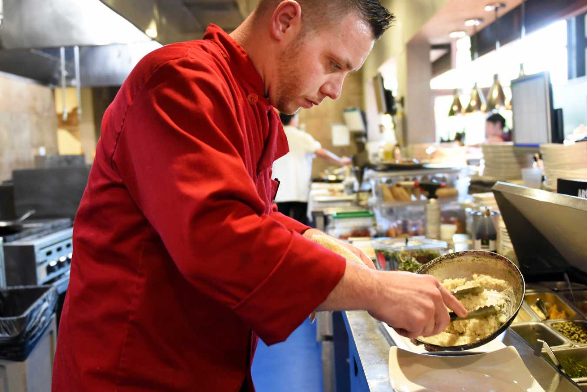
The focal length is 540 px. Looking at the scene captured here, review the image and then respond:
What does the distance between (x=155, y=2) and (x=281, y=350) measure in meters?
2.76

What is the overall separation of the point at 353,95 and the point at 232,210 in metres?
10.0

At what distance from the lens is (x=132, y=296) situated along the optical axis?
1048 millimetres

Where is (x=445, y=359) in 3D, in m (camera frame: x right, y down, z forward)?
(0.39, 0.42, 1.40)

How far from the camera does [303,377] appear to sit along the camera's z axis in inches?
148

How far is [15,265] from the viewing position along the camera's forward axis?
3493mm

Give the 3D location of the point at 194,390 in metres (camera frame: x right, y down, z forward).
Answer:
(-0.20, 0.38, 1.07)

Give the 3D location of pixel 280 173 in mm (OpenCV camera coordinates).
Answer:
(-142, -245, 5913)

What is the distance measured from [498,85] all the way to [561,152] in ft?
10.3

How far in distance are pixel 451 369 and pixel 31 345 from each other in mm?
1885

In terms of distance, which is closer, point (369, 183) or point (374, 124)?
point (369, 183)

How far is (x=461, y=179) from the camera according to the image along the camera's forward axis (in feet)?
13.3

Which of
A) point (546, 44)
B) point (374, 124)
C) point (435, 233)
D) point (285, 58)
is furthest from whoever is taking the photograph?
point (374, 124)

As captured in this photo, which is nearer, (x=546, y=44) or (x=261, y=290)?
(x=261, y=290)

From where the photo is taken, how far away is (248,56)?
1.23 meters

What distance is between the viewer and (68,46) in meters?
3.74

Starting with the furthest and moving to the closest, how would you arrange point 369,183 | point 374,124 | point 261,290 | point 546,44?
point 374,124 > point 546,44 > point 369,183 > point 261,290

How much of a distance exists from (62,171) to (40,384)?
3188mm

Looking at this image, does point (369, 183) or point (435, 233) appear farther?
point (369, 183)

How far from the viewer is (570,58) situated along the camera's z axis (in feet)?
27.1

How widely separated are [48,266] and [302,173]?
306cm

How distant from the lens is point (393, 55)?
703cm

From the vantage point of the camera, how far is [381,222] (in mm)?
3584
